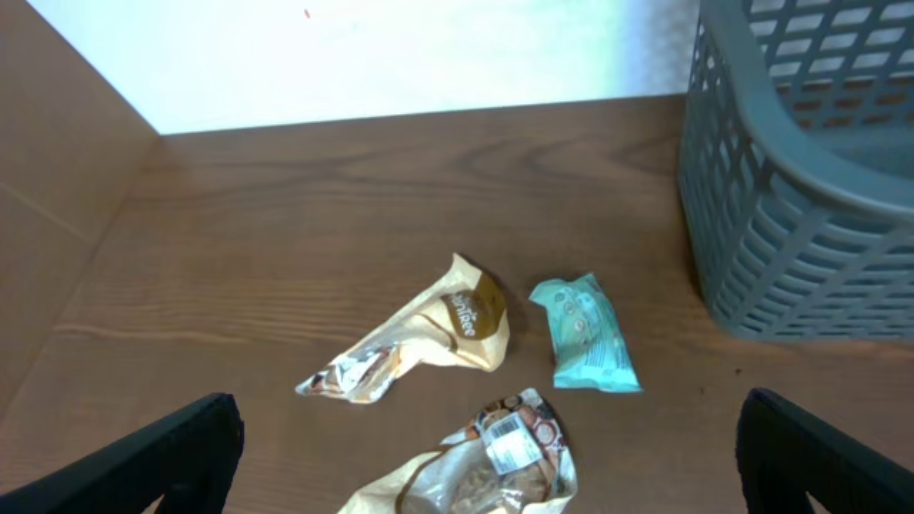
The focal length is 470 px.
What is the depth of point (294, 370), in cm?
50.1
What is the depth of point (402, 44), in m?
0.584
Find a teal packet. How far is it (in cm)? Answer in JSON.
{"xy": [586, 336], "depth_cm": 43.1}
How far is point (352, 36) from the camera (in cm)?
57.9
